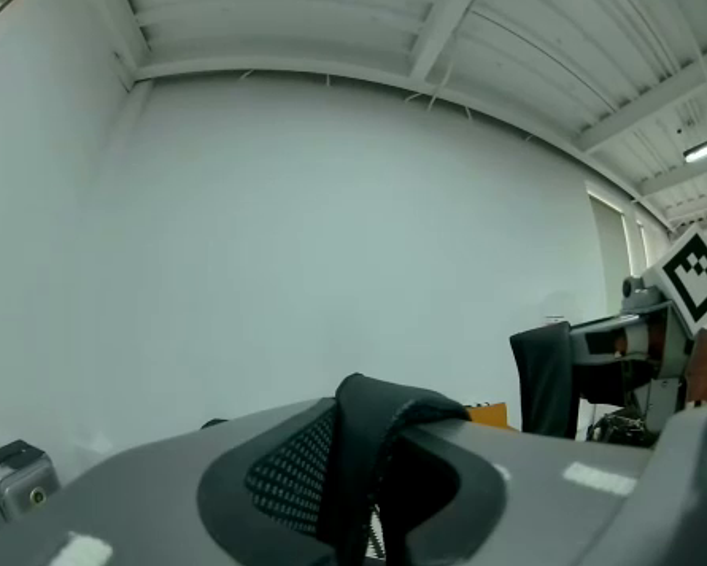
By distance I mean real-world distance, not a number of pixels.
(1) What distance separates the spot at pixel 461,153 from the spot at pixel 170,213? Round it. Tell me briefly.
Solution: approx 1.9 m
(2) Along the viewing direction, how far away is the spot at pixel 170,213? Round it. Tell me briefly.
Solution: 1.1 m or so.
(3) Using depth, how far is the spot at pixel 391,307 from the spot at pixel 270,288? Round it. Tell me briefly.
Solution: 0.6 m
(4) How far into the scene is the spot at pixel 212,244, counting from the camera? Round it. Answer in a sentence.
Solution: It's 1.1 m away.
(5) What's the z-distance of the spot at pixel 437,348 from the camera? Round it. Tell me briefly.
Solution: Roughly 1.3 m from the viewpoint.
